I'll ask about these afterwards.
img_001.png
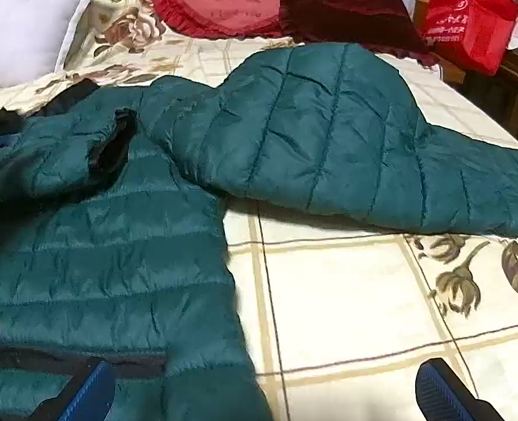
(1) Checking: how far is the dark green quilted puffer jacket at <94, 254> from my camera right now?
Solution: 21.3 cm
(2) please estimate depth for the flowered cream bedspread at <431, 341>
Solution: 19.1 cm
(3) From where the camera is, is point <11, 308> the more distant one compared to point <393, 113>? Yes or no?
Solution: no
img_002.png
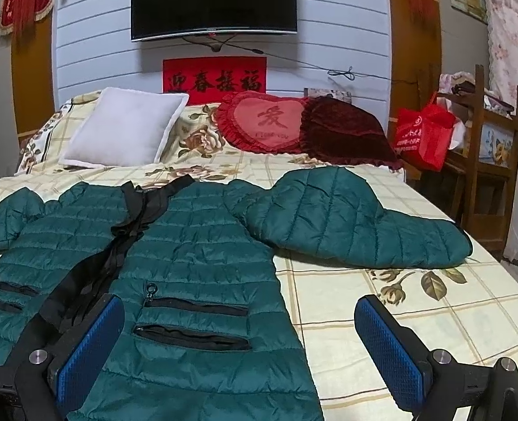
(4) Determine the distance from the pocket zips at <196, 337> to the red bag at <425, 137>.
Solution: 120.4 cm
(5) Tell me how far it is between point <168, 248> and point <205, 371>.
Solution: 21.3 cm
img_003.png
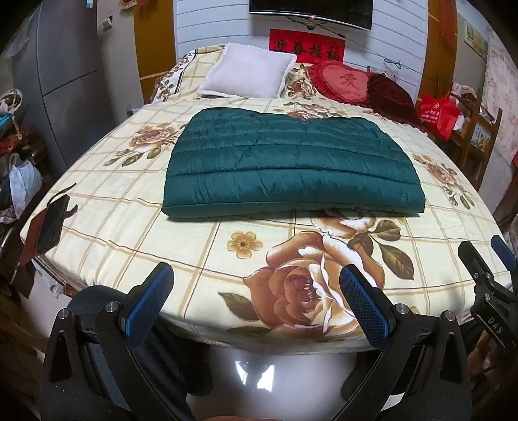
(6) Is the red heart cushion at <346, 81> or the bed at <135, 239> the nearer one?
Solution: the bed
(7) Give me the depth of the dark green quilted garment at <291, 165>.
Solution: 26.0 cm
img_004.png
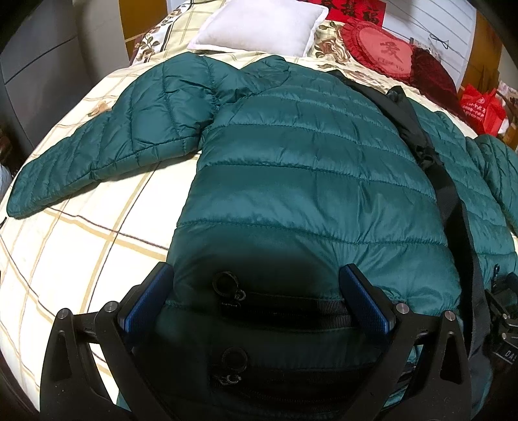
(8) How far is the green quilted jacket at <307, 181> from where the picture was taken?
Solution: 12.2 cm
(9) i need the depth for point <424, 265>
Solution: 9.1 cm
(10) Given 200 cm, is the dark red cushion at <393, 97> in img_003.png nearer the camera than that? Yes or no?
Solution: yes
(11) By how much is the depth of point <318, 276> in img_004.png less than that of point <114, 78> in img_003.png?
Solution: 93.7 cm
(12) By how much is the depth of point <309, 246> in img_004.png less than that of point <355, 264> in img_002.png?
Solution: 27.9 cm
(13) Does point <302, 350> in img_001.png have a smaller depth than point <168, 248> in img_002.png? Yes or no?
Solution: yes
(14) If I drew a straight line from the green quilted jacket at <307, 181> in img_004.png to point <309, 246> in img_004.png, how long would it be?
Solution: 4.3 cm
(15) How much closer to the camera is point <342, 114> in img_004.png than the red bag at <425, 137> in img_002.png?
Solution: 85.1 cm
